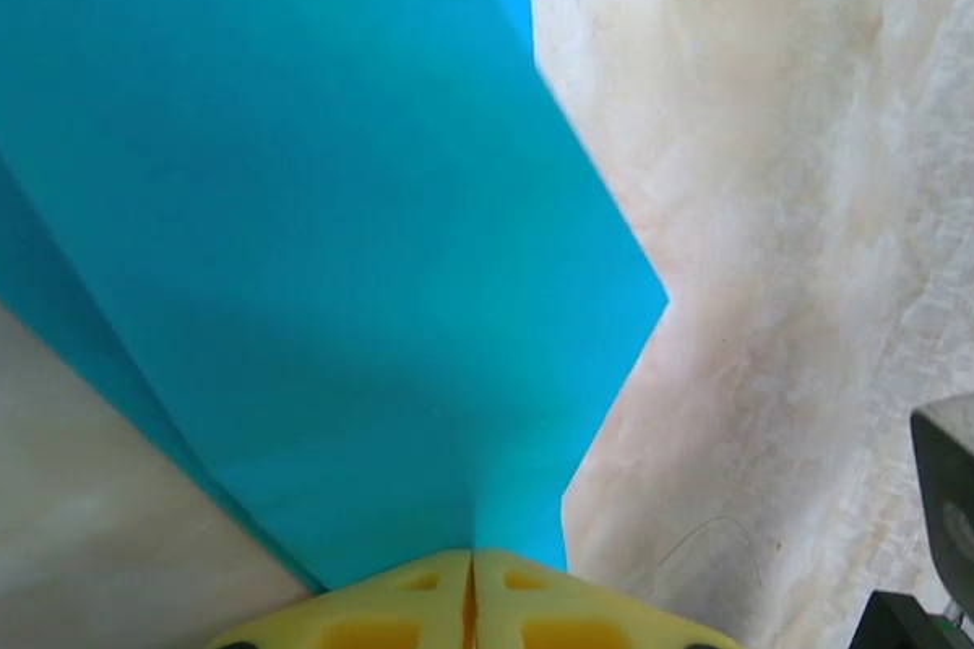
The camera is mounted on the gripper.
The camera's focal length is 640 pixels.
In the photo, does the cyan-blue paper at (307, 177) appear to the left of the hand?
Yes
